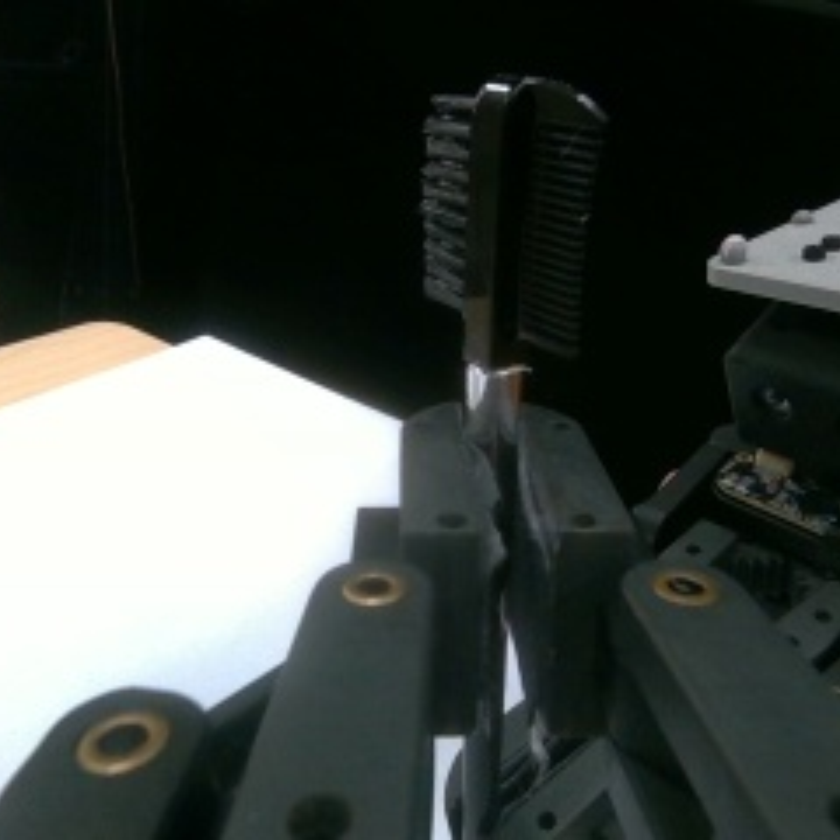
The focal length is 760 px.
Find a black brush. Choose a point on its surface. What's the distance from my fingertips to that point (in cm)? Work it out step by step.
Where the fingertips would meet: at (483, 464), depth ≈ 11.2 cm
Black brush: at (512, 138), depth ≈ 8.6 cm
Forward = object depth - fingertip depth = 8.6 - 11.2 = -2.6 cm
Right of the fingertips ≈ 0.1 cm
Down from the fingertips ≈ -3.9 cm
Distance = √(forward² + right² + down²) = √((-2.6)² + 0.1² + (-3.9)²) = 4.7 cm
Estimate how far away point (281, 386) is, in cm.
51.9
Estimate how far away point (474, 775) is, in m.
0.097
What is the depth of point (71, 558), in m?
0.334
